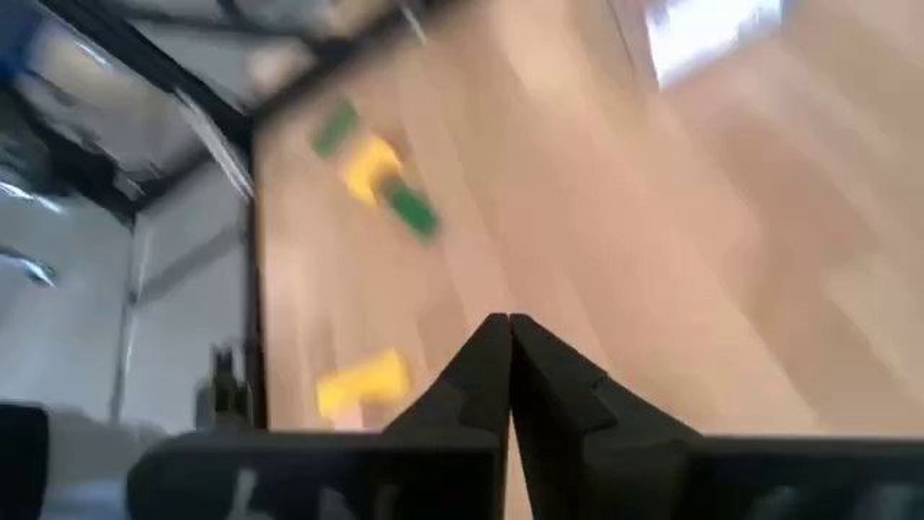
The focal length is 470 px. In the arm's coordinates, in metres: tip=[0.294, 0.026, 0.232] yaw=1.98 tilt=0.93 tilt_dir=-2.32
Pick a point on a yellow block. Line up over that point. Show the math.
Yellow block: pixel (377, 382)
Where the gripper would land: (655, 433)
Gap right in the picture ≈ -0.217 m
Gap up in the picture ≈ 0.050 m
Picture right, in the arm's axes = (cos(yaw), sin(yaw)) = (cos(1.98), sin(1.98)) = (-0.398, 0.917)
Picture up, in the arm's axes = (-sin(yaw), cos(yaw)) = (-0.917, -0.398)
Move = gap right · picture right + gap up · picture up = -0.217 · (-0.398, 0.917) + 0.050 · (-0.917, -0.398) = (0.041, -0.219) m
New position = tip + move = (0.294, 0.026) + (0.041, -0.219) = (0.335, -0.193) m
Distance to move = √(0.041² + (-0.219)²) = 0.223 m
Already lined up (within 0.02 m)? 0.223 ≥ 0.02, so no
